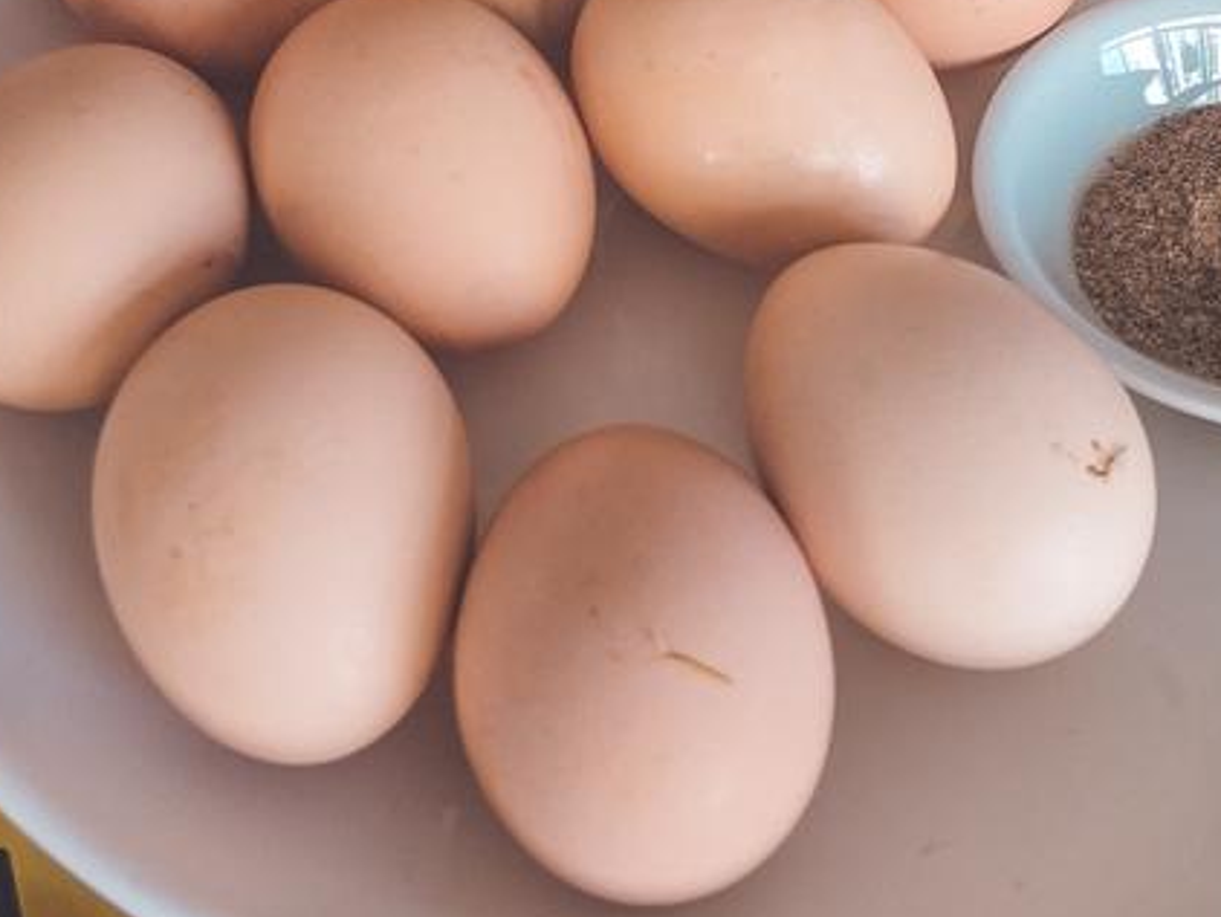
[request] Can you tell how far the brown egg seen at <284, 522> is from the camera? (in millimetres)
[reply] About 327 mm from the camera.
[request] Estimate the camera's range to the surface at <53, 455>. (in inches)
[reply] I'd estimate 14.3 in.
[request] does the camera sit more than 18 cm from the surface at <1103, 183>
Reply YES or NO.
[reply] YES.
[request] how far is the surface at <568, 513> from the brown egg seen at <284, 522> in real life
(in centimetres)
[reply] Somewhere around 3.6 cm.
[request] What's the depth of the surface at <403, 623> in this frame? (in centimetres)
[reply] 33.2 cm or so.
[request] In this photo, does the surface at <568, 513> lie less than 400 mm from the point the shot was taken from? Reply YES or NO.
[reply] YES.
